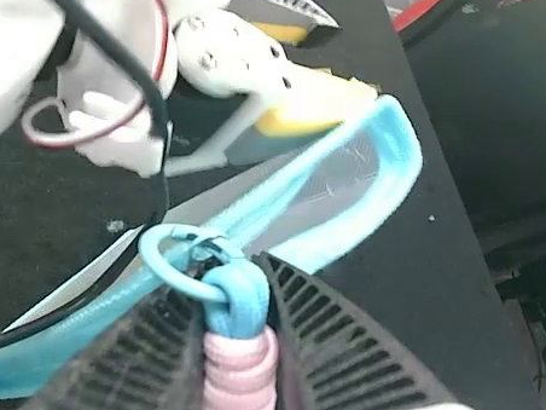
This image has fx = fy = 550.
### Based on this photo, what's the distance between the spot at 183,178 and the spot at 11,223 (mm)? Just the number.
114

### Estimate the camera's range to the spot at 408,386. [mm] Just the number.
91

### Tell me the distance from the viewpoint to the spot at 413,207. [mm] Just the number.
516

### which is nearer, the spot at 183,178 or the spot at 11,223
spot at 11,223

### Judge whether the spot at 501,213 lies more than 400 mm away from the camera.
Yes

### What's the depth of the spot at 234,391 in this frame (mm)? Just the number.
112

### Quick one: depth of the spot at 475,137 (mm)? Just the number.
716

